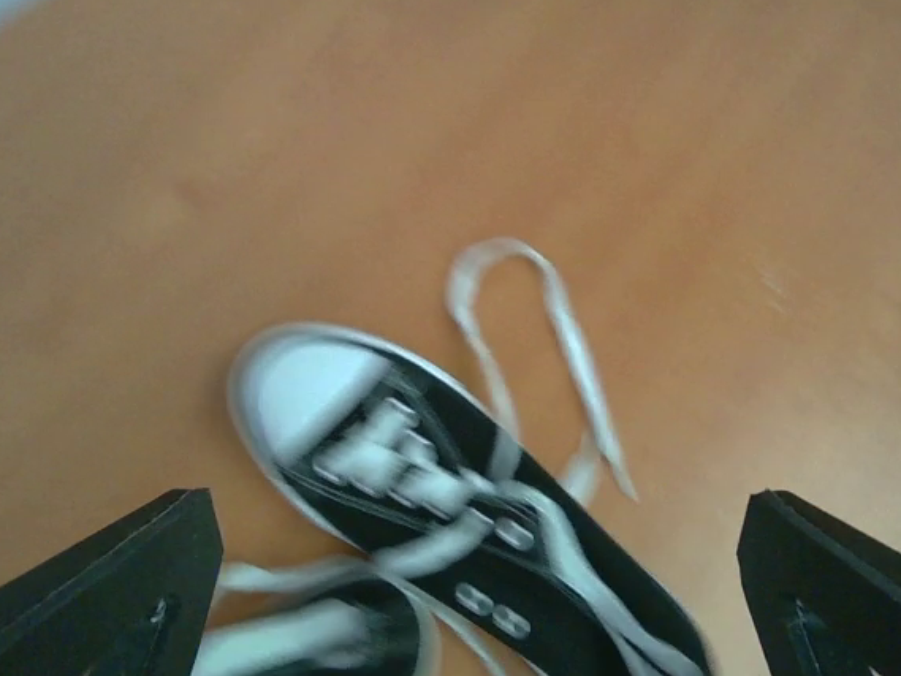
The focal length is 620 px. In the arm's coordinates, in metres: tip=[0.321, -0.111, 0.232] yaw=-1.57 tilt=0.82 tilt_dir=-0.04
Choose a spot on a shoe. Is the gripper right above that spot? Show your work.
Shoe: pixel (347, 626)
Where the gripper would land: (460, 547)
Offset right in the image ≈ -0.047 m
Offset up in the image ≈ -0.032 m
Image right, in the arm's axes = (cos(yaw), sin(yaw)) = (cos(-1.57), sin(-1.57)) = (0.001, -1.000)
Image up, in the arm's axes = (-sin(yaw), cos(yaw)) = (1.000, 0.001)
Move = offset right · image right + offset up · image up = -0.047 · (0.001, -1.000) + (-0.032) · (1.000, 0.001) = (-0.032, 0.047) m
Target = tip + move = (0.321, -0.111) + (-0.032, 0.047) = (0.289, -0.064) m
Length of the move = √((-0.032)² + 0.047²) = 0.057 m
Lined up (within 0.02 m)? 0.057 ≥ 0.02, so no
